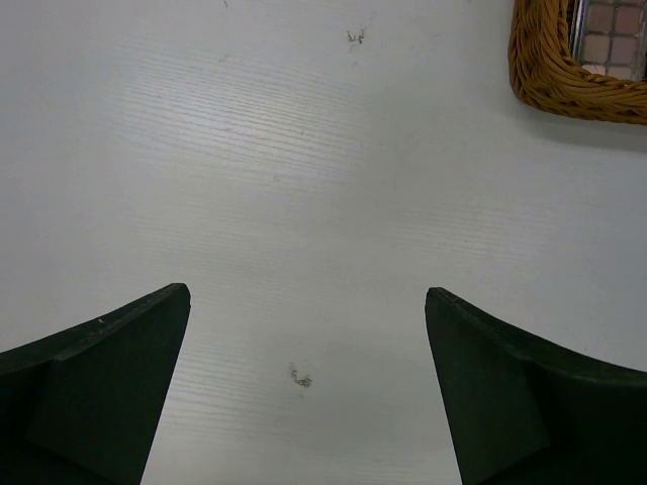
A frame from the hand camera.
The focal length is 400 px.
**How far into the scene is the spot at pixel (406,379), counting from the camera? (Unit: mm) A rough figure will do. Say it as you would aloud.**
Three hundred fourteen millimetres.

**In this image, is the spot at pixel (491,62) over 400 millimetres away from the camera?**
No.

**Compare the depth of the spot at pixel (23,17) and the spot at pixel (514,437). Which is farther?**
The spot at pixel (23,17).

**Checking: how far is the spot at pixel (430,80) from my camera right now? (Unit: mm) A rough figure will do. Say it as you would aloud.**
Three hundred eleven millimetres.

**Please give distance of the spot at pixel (269,394) from the spot at pixel (23,17). (Unit: mm) A rough figure will do. Say it as you would aloud.**
Three hundred thirty-seven millimetres.

**What's the z-distance of the spot at pixel (100,372) from the camera? (Unit: mm) A rough figure will do. Say it as you would aloud.**
Ninety millimetres.

**Range to the spot at pixel (269,394)? (Unit: mm) A rough figure will do. Say it as you would aloud.**
Three hundred seven millimetres.

